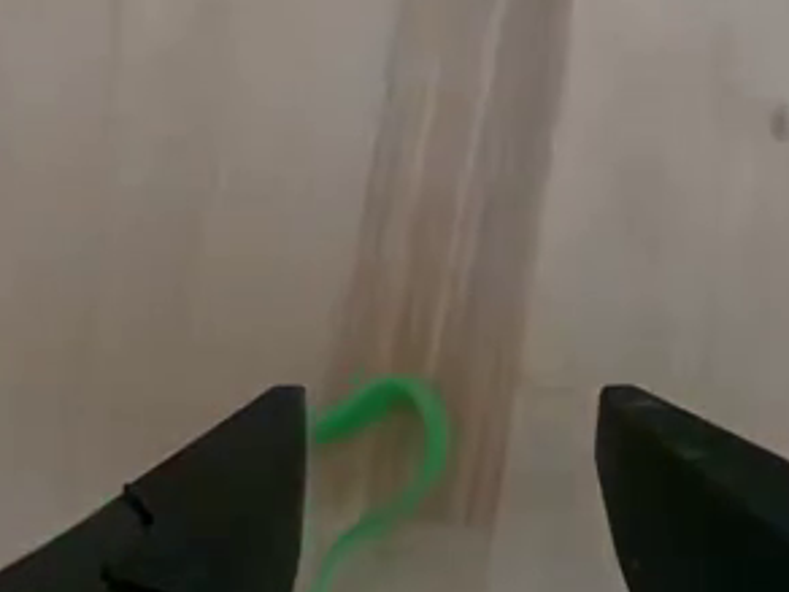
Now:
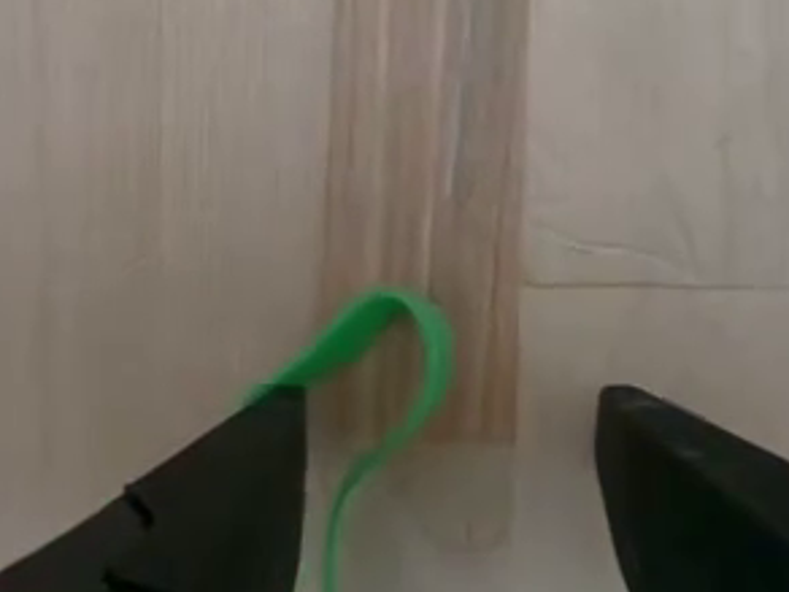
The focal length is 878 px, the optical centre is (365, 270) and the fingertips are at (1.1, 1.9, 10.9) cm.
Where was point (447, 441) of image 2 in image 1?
[434, 522]
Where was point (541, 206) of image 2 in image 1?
[543, 321]
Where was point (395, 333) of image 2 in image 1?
[397, 418]
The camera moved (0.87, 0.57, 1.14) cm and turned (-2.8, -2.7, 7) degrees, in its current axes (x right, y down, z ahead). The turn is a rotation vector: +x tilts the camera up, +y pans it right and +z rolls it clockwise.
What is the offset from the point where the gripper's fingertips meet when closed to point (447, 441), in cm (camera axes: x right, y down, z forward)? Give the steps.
In image 1: (434, 522)
Lens distortion: small
Without the rotation = (434, 522) rotated by (2.8, 2.7, -7) degrees = (502, 465)
Shift in x = 502 − 447 = 55 px
Pixels from centre = 502 − 365 = 137 px
Depth = (focal length × move right − pixels from centre × move ahead) / shift = (878 × 0.87 − 137 × 1.14) / 55 = (763.86 − 156.18) / 55 = 607.68 / 55 = 11.0 cm
Right of the camera = (x − centre x) × depth / focal length = (447 − 365) × 11.0 / 878 = 1.0 cm
Down from the camera = (y − centre y) × depth / focal length = (441 − 270) × 11.0 / 878 = 2.1 cm
Offset = (right, down, depth) − fingertips = (1.0, 2.1, 11.0) − (1.1, 1.9, 10.9) = (-0.1, 0.2, 0.1) cm
Between the fingers? yes
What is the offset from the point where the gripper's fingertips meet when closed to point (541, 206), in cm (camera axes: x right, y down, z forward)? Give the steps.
In image 1: (543, 321)
Lens distortion: small
Without the rotation = (543, 321) rotated by (2.8, 2.7, -7) degrees = (589, 254)
Shift in x = 589 − 541 = 48 px
Pixels from centre = 589 − 365 = 224 px
Depth = (focal length × move right − pixels from centre × move ahead) / shift = (878 × 0.87 − 224 × 1.14) / 48 = (763.86 − 255.36) / 48 = 508.5 / 48 = 10.6 cm
Right of the camera = (x − centre x) × depth / focal length = (541 − 365) × 10.6 / 878 = 2.1 cm
Down from the camera = (y − centre y) × depth / focal length = (206 − 270) × 10.6 / 878 = -0.8 cm
Offset = (right, down, depth) − fingertips = (2.1, -0.8, 10.6) − (1.1, 1.9, 10.9) = (1.0, -2.7, -0.3) cm
Between the fingers? no
